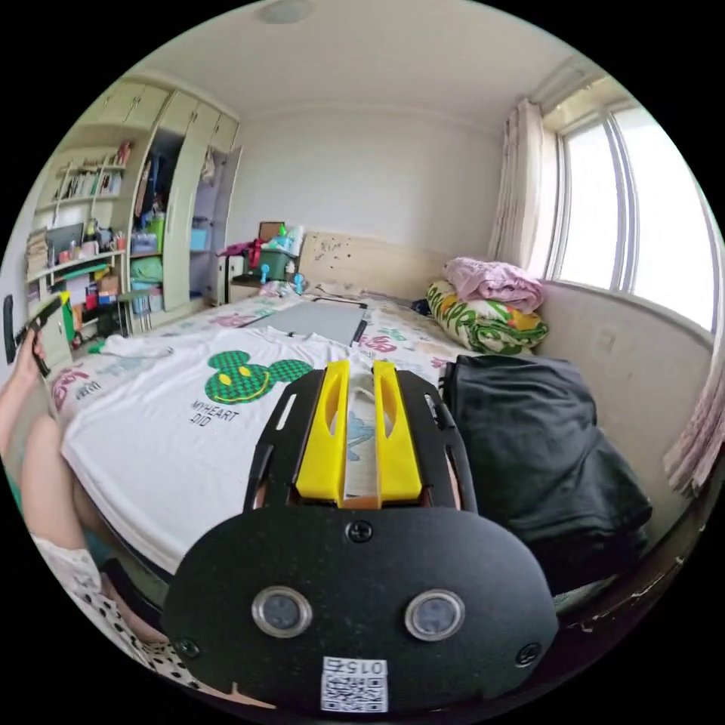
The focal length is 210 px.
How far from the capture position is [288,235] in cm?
291.7

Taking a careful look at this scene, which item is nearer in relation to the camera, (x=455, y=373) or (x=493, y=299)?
(x=455, y=373)

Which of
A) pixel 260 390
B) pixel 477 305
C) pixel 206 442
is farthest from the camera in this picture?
pixel 477 305

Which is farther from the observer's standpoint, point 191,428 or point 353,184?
point 353,184

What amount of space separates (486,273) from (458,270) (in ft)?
1.243

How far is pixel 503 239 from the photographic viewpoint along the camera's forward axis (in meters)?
2.320

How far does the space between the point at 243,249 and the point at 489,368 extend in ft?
11.880

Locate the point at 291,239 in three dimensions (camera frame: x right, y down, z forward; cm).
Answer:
(-112.2, -205.5, 293.2)

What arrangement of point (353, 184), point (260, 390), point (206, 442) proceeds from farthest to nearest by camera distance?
1. point (353, 184)
2. point (260, 390)
3. point (206, 442)

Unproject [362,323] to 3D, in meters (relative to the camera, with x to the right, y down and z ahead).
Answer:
(0.006, -0.346, 1.606)

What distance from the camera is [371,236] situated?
3012 millimetres

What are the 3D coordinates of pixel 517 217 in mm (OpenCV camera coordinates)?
(1991, -1931, 1902)

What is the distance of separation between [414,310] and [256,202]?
338.4 centimetres

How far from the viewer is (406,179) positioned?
258.3cm

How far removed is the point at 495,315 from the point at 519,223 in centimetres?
163.1

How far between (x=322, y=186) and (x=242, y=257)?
1734 millimetres

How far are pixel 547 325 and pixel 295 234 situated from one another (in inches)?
141.70

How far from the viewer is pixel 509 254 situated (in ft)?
7.117

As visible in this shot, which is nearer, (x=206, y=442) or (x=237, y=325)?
(x=206, y=442)

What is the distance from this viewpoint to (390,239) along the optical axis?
9.858 ft

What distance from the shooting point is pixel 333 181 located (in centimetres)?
270.2

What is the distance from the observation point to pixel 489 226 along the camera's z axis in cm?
267.3

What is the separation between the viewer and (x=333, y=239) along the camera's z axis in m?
3.032
